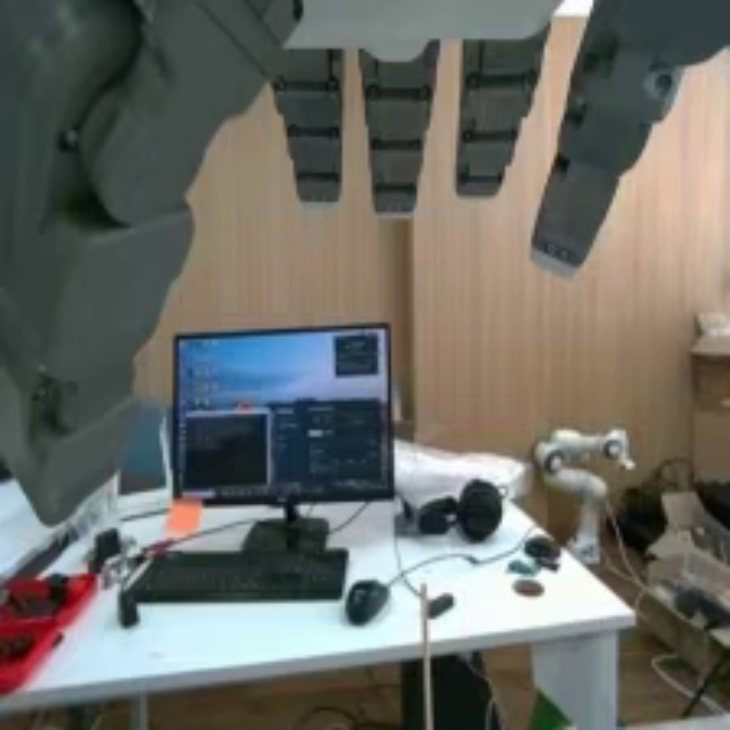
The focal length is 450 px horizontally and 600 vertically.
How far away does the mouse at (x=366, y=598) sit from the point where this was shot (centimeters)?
80.7cm
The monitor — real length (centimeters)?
53.5cm
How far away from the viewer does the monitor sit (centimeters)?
109.9cm
